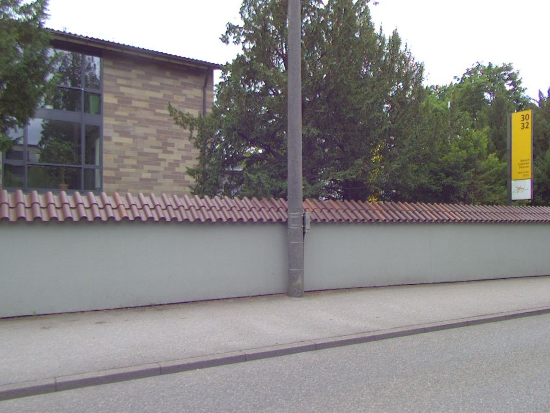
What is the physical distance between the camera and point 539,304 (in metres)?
8.56

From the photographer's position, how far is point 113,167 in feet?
61.7

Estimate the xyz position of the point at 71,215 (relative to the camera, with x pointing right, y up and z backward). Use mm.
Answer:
(-3242, -140, -7234)

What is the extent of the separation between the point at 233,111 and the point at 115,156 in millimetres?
9877

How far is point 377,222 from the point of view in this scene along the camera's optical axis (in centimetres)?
1066

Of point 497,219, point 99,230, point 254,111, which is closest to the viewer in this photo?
point 99,230

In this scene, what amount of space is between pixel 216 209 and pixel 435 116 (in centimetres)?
785

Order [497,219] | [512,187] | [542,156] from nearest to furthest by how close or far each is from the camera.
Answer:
1. [497,219]
2. [512,187]
3. [542,156]

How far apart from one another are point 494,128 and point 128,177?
20.1 m

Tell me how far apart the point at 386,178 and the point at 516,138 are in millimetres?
5167

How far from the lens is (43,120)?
18360 millimetres

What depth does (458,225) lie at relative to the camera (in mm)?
12091

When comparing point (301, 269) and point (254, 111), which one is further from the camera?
point (254, 111)

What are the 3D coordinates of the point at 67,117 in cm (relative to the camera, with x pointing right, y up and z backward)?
(-816, 335, -1793)

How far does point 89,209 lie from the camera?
7.44m

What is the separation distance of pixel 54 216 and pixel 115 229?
97cm

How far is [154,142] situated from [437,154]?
11855mm

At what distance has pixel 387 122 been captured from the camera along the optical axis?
44.3 ft

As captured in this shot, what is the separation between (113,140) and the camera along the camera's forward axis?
18.9 metres

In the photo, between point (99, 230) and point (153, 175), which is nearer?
point (99, 230)

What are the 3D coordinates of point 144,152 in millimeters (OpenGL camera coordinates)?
(-5632, 2229, -19612)

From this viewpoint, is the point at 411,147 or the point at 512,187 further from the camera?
the point at 512,187

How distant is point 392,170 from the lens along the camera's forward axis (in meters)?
11.6
